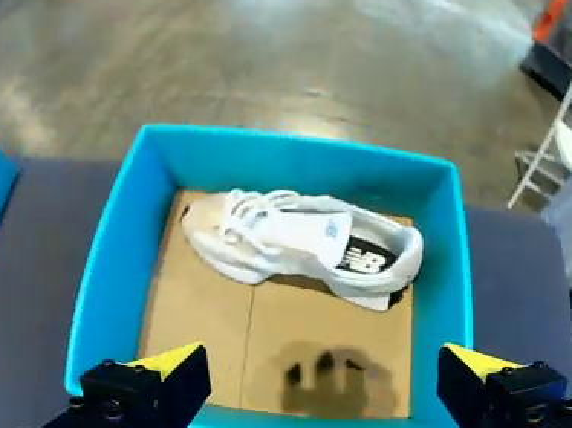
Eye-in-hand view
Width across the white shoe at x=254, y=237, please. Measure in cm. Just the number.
8.7
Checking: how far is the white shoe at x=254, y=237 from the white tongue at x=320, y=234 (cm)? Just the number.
6.8
